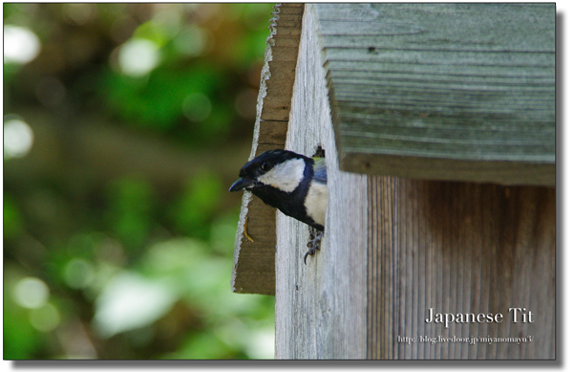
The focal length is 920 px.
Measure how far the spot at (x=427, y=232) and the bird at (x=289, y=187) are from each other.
approximately 10.8 centimetres

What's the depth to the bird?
approximately 37.2 centimetres

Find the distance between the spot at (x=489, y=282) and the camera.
approximately 27.3 centimetres

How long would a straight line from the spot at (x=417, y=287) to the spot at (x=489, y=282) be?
approximately 2.1 centimetres

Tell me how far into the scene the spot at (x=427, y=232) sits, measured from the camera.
approximately 27.3 centimetres

